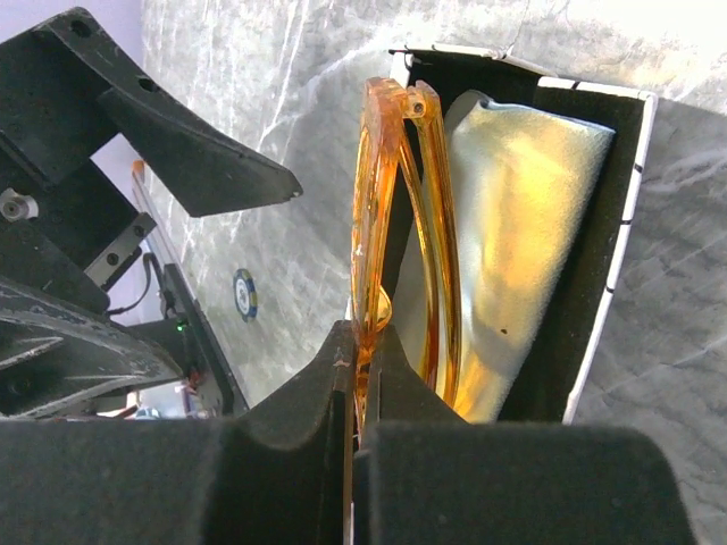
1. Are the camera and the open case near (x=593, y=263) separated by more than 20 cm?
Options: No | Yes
No
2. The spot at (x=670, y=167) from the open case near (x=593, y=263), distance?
3 cm
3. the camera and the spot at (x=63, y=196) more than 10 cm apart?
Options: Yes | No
Yes
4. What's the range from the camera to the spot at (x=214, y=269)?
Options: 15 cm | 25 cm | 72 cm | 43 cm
43 cm
